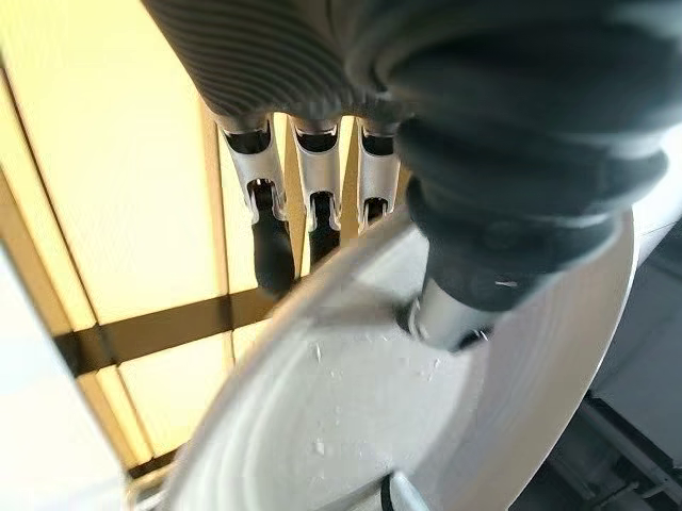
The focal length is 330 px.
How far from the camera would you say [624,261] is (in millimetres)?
176

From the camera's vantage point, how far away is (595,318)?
0.200m

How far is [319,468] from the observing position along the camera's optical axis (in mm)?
151

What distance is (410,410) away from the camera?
17.6cm

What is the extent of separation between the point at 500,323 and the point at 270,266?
0.141 meters

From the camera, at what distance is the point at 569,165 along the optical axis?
5.3 cm

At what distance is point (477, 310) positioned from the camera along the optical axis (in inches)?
3.33

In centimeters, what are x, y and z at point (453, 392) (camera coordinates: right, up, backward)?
(6.2, -6.9, -19.7)

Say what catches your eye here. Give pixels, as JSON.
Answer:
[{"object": "plate", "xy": [352, 427]}]

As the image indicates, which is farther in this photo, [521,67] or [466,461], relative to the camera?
[466,461]

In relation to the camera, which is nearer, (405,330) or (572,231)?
(572,231)

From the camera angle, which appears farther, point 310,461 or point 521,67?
point 310,461

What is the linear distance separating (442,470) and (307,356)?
162 mm

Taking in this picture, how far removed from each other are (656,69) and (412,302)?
0.268 feet

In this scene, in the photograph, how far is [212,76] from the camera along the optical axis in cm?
7.8

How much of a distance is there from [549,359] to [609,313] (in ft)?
0.145

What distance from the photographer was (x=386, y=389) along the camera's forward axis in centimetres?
15.4

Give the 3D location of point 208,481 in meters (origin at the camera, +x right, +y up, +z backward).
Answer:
(-0.042, -0.063, -0.101)
